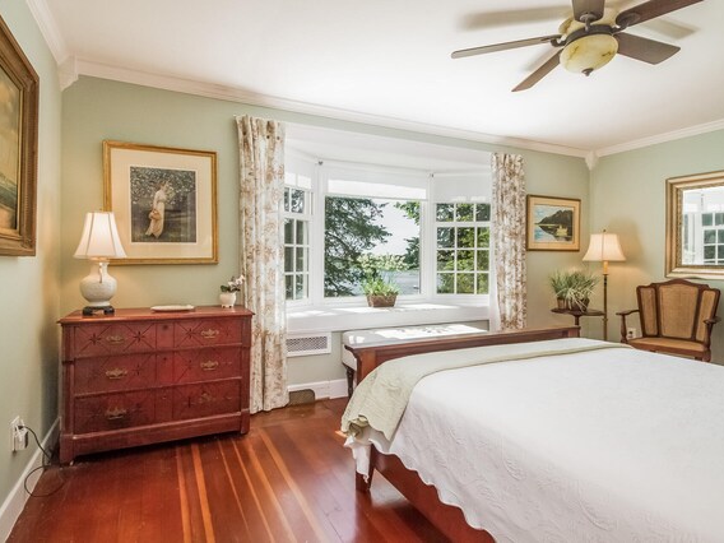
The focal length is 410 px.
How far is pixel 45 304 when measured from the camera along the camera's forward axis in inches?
90.8

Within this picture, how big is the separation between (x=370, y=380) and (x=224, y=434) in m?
1.37

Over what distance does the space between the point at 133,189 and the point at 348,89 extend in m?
1.71

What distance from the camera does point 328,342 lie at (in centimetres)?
358

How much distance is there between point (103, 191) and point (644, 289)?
15.8ft

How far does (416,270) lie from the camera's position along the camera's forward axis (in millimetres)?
4610

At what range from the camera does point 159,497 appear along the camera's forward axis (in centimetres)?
198

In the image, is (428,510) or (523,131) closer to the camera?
(428,510)

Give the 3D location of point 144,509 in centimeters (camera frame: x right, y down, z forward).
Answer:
(-103, 112, 189)

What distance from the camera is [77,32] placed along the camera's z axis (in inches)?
90.4

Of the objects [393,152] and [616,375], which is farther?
[393,152]

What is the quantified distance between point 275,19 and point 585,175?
4.10m

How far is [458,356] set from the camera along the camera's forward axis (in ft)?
6.66

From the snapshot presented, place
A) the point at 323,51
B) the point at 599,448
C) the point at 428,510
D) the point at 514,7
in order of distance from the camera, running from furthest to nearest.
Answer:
the point at 323,51, the point at 514,7, the point at 428,510, the point at 599,448

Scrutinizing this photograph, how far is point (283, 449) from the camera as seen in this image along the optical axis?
100 inches

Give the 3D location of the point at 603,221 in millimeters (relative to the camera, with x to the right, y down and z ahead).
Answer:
(2756, -576, 4808)

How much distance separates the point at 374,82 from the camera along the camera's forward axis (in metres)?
2.96

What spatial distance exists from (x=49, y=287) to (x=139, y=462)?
3.85 feet

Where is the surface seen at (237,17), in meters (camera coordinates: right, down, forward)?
(-0.67, -1.37, 2.18)

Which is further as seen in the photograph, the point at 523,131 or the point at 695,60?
the point at 523,131

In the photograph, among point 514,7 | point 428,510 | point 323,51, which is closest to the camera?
point 428,510

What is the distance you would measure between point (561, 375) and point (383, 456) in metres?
0.88

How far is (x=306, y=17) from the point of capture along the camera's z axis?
7.14 feet
